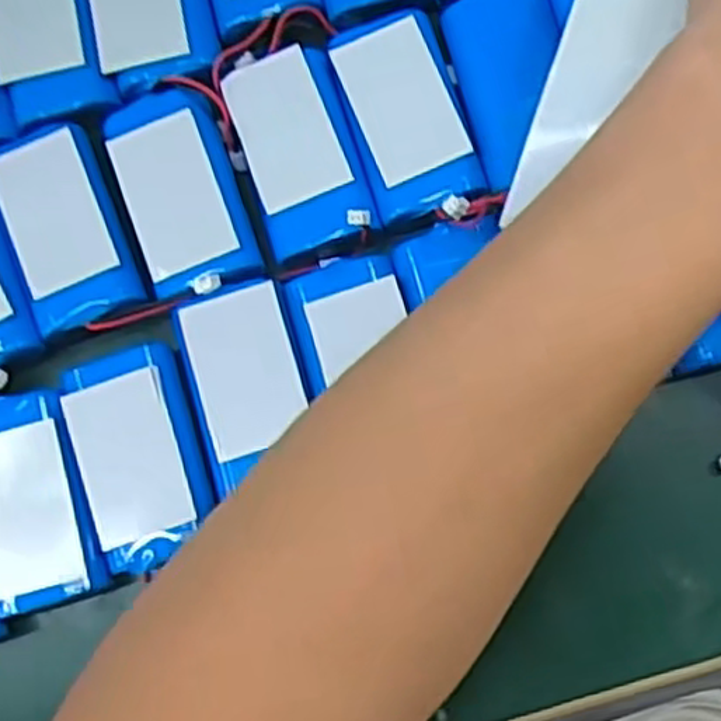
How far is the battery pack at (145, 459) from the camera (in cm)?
29.3
